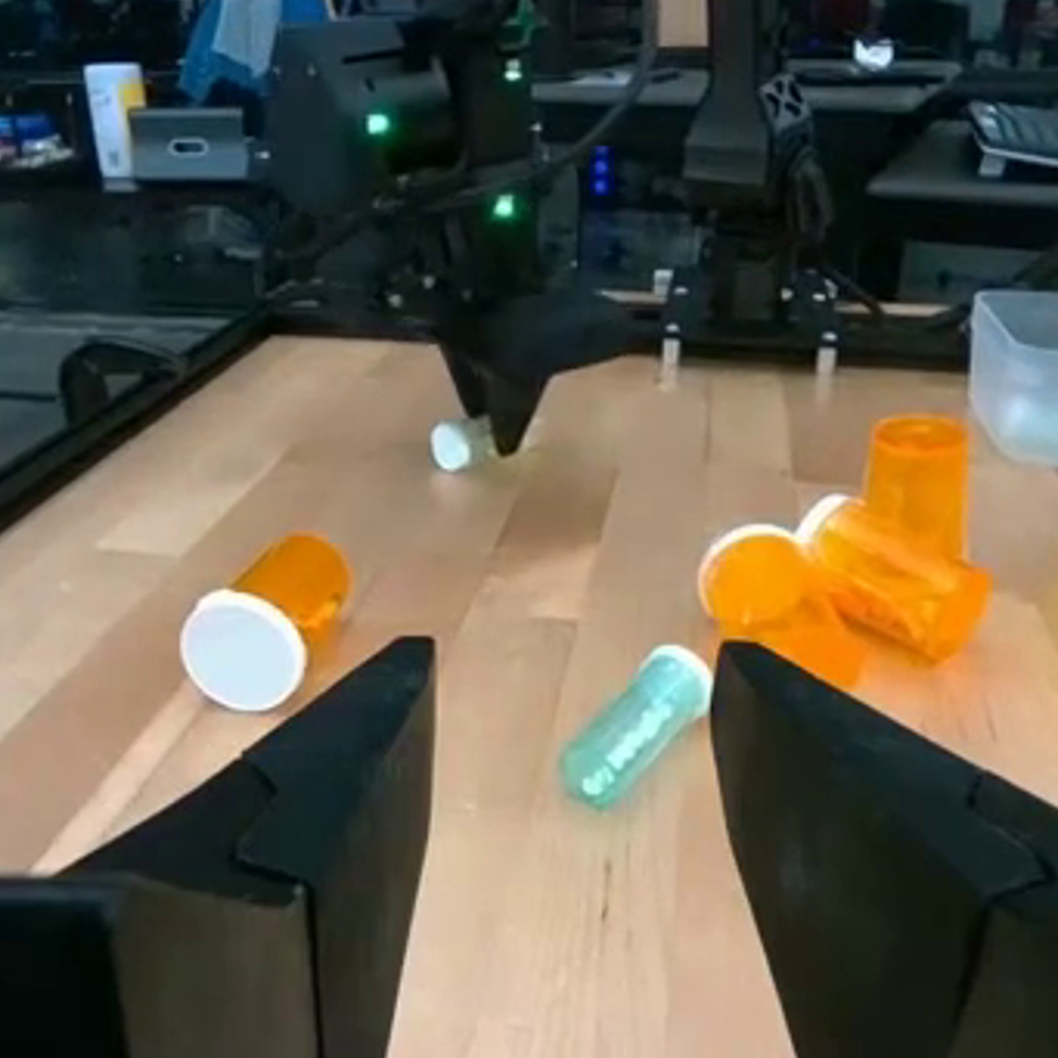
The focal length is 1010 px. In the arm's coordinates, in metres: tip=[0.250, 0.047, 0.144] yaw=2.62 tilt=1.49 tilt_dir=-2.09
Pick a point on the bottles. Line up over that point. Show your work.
Bottles: at (262, 612)
Going straight down, the gripper lands: below the image
Offset right in the image ≈ -0.089 m
Offset up in the image ≈ 0.212 m
Image right, in the arm's axes = (cos(yaw), sin(yaw)) = (cos(2.62), sin(2.62)) = (-0.867, 0.498)
Image up, in the arm's axes = (-sin(yaw), cos(yaw)) = (-0.498, -0.867)
Move = offset right × image right + offset up × image up = -0.089 × (-0.867, 0.498) + 0.212 × (-0.498, -0.867) = (-0.028, -0.228) m
New position = tip + move = (0.250, 0.047) + (-0.028, -0.228) = (0.222, -0.181) m
Distance to move = √((-0.028)² + (-0.228)²) = 0.230 m
Lined up already (within 0.02 m)? 0.230 ≥ 0.02, so no
